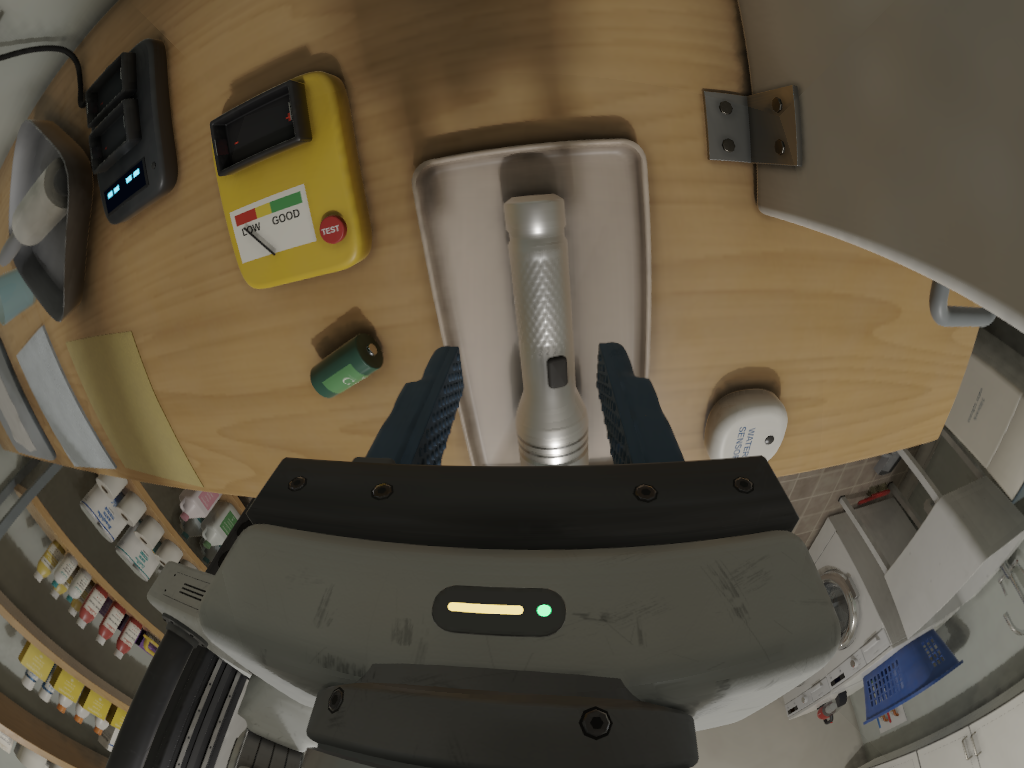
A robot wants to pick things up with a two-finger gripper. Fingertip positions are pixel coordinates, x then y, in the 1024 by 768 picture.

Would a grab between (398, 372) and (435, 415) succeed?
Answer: No

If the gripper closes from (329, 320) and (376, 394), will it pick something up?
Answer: Yes

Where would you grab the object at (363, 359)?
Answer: [[329, 332], [371, 386]]

